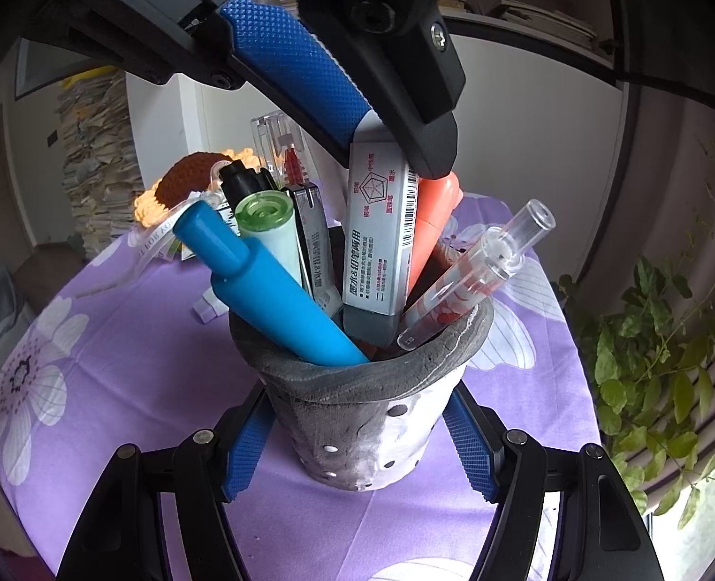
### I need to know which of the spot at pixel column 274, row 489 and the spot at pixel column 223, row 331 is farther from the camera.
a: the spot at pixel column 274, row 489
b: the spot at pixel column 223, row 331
b

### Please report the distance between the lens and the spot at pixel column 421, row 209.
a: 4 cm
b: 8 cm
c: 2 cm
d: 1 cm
b

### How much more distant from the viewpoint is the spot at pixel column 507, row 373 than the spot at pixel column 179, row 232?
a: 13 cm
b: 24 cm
a

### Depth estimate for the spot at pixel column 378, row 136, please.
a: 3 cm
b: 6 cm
b

